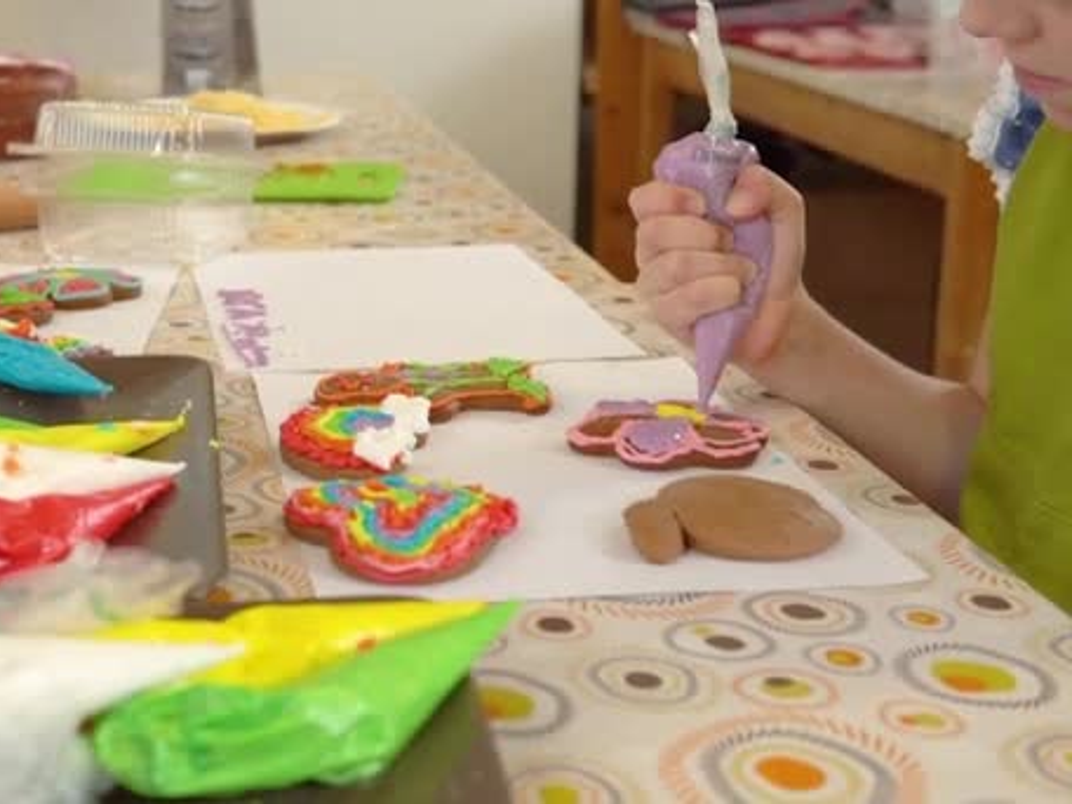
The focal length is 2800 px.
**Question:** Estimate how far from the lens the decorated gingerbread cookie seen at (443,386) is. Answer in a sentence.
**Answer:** Relative to the camera, the decorated gingerbread cookie seen at (443,386) sits at a depth of 1239 millimeters.

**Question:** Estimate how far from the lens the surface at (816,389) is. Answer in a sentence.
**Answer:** Relative to the camera, the surface at (816,389) sits at a depth of 1285 millimeters.

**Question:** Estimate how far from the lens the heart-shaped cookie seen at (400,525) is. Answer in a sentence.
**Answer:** Relative to the camera, the heart-shaped cookie seen at (400,525) sits at a depth of 1049 millimeters.

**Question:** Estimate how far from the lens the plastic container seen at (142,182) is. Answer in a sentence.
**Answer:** Relative to the camera, the plastic container seen at (142,182) sits at a depth of 1661 millimeters.

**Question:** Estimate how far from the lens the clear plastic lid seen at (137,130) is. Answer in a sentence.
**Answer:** Relative to the camera, the clear plastic lid seen at (137,130) sits at a depth of 1693 millimeters.

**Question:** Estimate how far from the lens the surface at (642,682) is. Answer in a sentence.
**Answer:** Relative to the camera, the surface at (642,682) sits at a depth of 960 millimeters.

